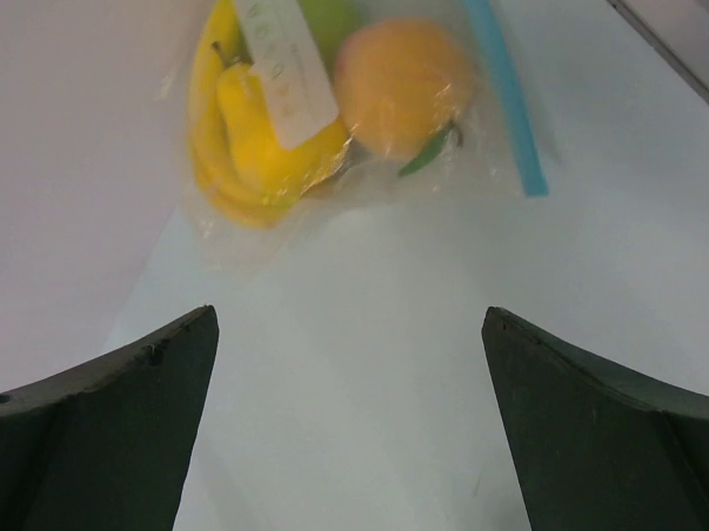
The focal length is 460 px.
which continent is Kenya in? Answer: Kenya is in Africa.
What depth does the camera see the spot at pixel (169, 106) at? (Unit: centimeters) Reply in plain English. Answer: The depth is 40.4cm.
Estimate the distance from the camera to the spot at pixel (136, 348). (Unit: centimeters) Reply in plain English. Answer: Its depth is about 10.6cm.
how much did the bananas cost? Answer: Can't tell from the photo.
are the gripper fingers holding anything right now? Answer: No, there's nothing between the gripper fingers.
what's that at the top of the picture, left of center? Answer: It's a clear plastic bag with fruit in it, possibly fake fruit.
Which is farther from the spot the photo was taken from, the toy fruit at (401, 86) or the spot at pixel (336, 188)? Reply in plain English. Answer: The spot at pixel (336, 188) is the more distant one.
